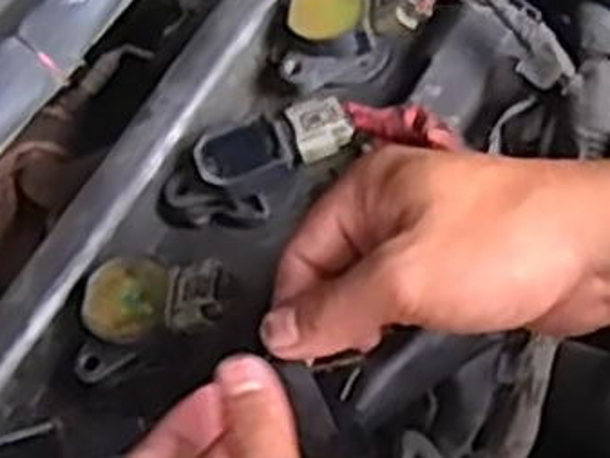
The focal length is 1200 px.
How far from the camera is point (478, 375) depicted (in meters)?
0.463

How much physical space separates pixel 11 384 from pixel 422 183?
222 millimetres

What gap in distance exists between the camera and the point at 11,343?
51.5 centimetres

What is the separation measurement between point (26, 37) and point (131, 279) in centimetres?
18.7

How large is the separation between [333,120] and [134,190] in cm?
9.6

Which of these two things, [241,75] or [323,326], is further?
[241,75]

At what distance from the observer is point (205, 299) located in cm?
48.8

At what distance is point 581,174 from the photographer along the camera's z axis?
379mm

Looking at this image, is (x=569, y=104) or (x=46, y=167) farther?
(x=46, y=167)

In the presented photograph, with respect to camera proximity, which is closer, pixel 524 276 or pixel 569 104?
pixel 524 276

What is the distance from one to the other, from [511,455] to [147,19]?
1.567ft

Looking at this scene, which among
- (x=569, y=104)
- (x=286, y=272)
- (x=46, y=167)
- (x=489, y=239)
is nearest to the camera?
(x=489, y=239)

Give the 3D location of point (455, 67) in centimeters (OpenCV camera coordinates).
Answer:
(7.1, -7.6, 56.4)

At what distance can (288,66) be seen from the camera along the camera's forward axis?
57.3 cm

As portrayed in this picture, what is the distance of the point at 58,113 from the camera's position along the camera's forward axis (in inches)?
32.86

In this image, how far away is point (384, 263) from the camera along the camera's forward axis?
38.5 centimetres

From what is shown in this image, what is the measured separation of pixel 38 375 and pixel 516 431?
0.203 m

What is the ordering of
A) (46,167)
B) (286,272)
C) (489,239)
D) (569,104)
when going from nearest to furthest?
(489,239)
(286,272)
(569,104)
(46,167)

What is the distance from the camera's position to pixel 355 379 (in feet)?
1.439

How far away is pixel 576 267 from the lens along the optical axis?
1.227ft

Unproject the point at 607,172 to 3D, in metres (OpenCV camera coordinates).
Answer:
(0.095, -0.018, 0.379)

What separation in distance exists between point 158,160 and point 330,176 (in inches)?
3.19

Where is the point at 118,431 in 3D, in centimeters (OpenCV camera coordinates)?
(-7.4, 8.0, 48.5)
